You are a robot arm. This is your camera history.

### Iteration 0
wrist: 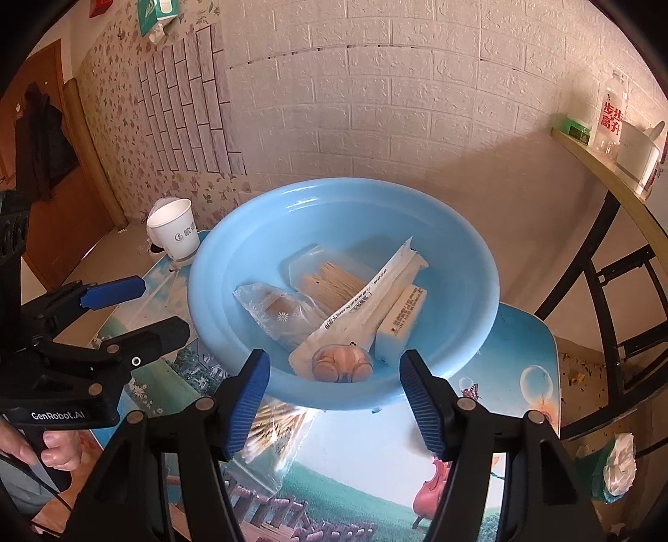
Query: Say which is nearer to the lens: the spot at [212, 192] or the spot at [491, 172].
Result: The spot at [491, 172].
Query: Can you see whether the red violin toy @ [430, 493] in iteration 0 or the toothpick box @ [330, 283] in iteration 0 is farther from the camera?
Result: The toothpick box.
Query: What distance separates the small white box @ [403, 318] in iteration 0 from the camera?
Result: Approx. 20.4 centimetres.

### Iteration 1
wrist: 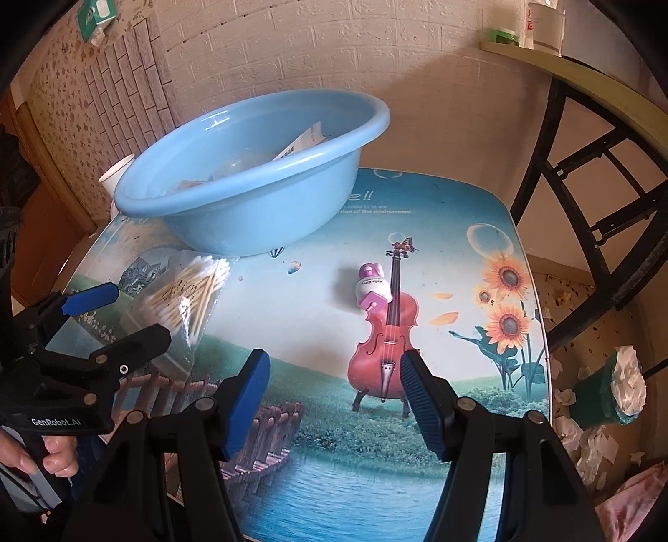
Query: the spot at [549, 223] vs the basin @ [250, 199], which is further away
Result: The spot at [549, 223].

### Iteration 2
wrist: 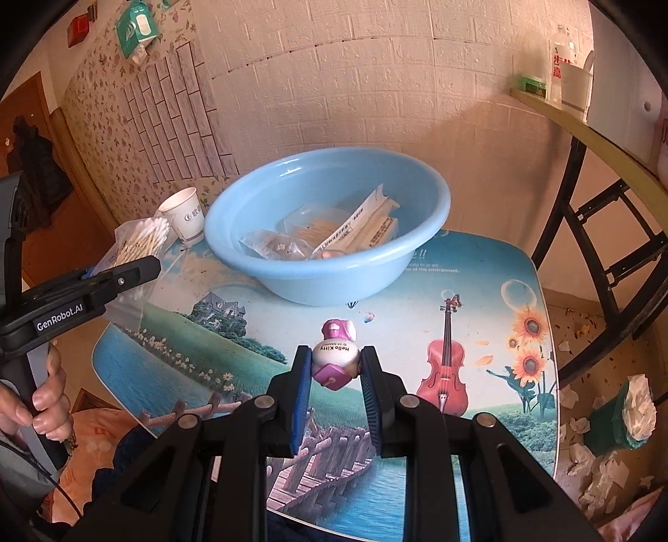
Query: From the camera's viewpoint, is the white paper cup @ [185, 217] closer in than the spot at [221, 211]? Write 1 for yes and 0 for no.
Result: 0
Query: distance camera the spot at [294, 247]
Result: Approx. 26.4 centimetres.
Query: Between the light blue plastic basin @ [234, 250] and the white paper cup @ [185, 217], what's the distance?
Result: Approx. 24.1 centimetres.
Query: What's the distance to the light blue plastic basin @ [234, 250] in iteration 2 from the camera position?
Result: Approx. 18.7 centimetres.

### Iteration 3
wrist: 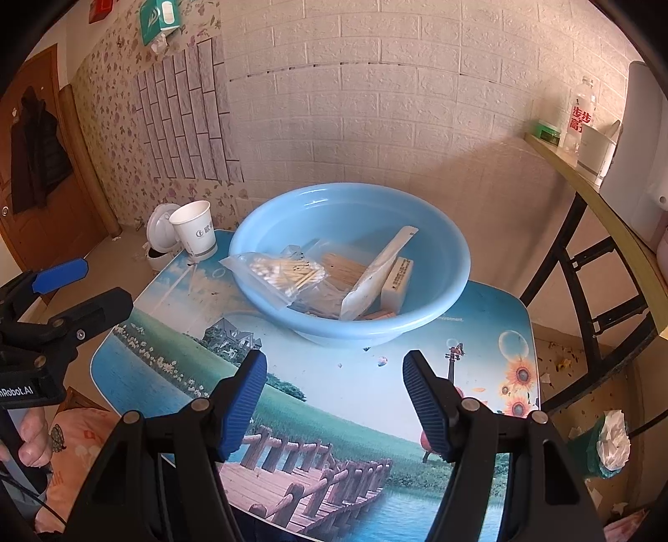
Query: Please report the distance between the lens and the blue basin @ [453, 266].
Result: Approx. 23.6 centimetres.
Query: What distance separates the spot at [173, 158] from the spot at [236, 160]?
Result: Approx. 40.3 centimetres.
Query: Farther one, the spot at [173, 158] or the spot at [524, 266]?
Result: The spot at [173, 158].
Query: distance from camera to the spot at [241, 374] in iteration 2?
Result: Approx. 22.0 centimetres.
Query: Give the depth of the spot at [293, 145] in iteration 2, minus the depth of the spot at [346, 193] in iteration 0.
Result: 42.5 centimetres.
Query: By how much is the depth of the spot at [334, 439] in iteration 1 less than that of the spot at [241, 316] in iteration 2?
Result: 14.4 centimetres.
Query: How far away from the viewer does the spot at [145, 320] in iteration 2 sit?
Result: Approx. 28.4 centimetres.
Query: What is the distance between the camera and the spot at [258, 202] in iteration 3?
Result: Approx. 91.6 centimetres.
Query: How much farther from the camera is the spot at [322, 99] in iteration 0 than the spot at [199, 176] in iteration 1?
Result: 26.4 centimetres.
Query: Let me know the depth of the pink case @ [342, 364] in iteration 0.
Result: Approx. 15.7 centimetres.
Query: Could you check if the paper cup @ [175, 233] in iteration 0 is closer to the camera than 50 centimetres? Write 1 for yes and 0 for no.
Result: 1
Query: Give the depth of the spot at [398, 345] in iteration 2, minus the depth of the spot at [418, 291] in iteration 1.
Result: 4.4 centimetres.
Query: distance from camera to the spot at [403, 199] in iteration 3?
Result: Approx. 32.9 centimetres.
